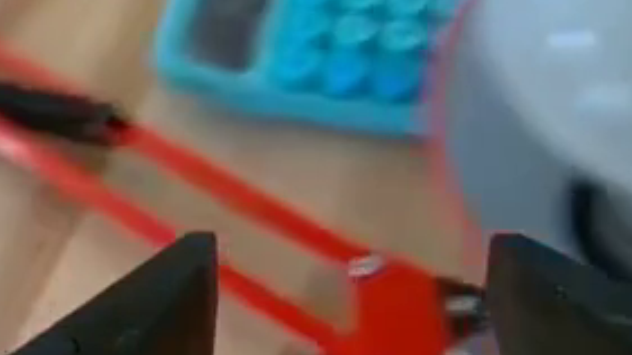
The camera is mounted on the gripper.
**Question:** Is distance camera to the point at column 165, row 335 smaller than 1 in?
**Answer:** No.

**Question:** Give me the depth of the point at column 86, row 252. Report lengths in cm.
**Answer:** Roughly 28.0 cm.

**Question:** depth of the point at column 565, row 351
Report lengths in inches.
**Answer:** Roughly 3.3 in.

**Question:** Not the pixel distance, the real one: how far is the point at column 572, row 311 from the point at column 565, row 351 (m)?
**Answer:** Roughly 0.005 m.

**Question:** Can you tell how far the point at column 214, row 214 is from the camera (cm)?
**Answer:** Roughly 28.7 cm.

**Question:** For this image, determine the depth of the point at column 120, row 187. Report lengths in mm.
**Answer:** Roughly 294 mm.

